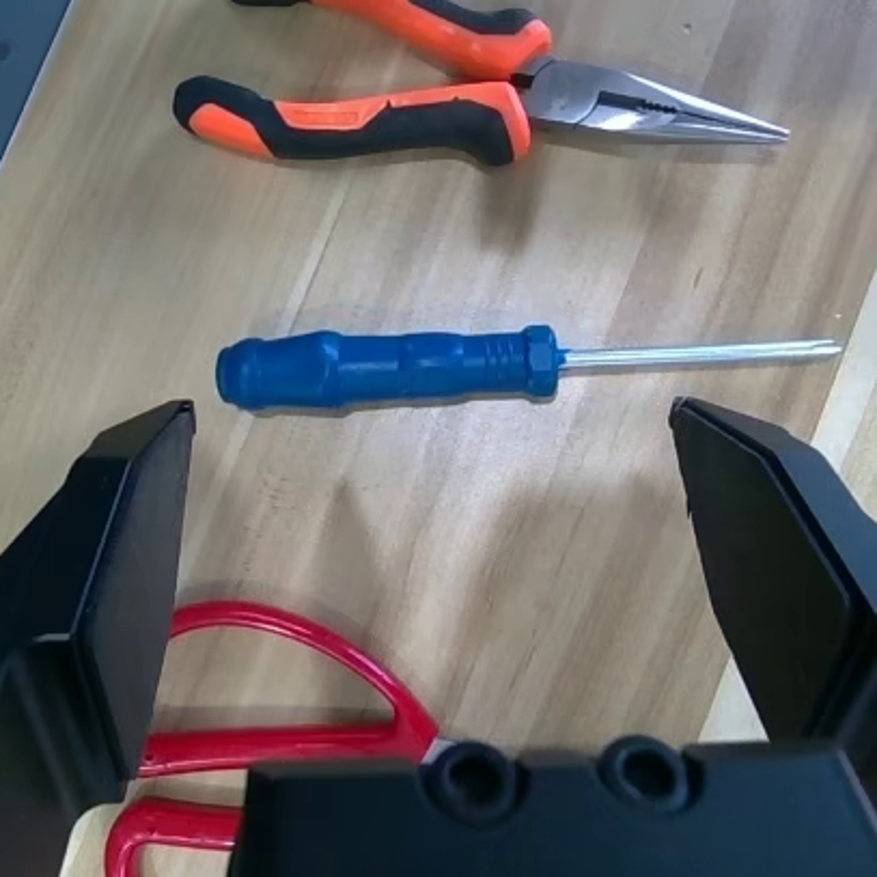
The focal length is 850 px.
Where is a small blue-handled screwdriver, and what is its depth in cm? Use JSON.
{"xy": [388, 365], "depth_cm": 21.9}
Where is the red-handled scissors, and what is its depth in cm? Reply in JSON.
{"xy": [261, 718], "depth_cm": 22.9}
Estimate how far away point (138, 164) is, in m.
0.251
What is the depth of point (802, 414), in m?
0.206
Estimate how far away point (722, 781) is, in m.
0.061
